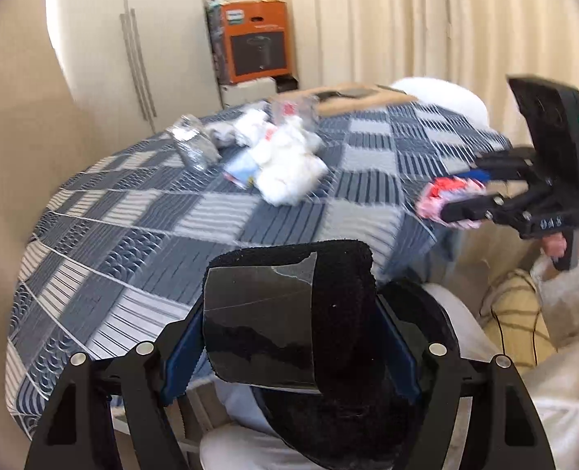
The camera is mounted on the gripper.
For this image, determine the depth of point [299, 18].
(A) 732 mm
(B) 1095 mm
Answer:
B
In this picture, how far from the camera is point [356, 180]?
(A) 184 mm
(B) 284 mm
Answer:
B
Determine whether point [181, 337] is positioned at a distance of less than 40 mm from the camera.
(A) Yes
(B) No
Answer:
B
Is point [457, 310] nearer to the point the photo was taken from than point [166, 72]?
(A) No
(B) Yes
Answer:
B
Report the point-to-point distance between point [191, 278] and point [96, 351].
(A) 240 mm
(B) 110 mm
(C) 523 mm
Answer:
B
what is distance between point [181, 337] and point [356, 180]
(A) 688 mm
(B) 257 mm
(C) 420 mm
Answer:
B
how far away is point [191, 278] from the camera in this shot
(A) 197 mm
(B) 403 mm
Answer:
A
